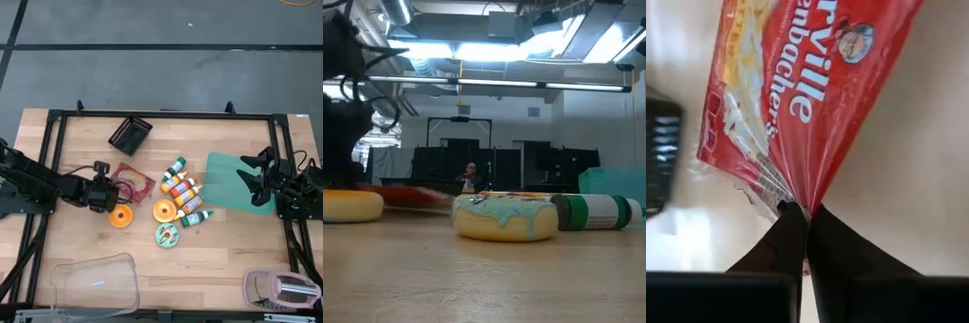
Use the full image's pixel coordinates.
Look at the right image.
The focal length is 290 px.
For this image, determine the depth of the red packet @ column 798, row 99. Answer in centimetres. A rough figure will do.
10 centimetres
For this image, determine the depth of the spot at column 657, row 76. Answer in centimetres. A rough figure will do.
22 centimetres
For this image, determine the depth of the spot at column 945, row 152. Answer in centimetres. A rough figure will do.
11 centimetres
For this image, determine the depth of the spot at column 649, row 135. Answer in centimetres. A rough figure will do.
18 centimetres
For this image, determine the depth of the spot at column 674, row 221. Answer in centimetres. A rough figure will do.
22 centimetres
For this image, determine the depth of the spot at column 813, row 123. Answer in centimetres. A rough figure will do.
10 centimetres
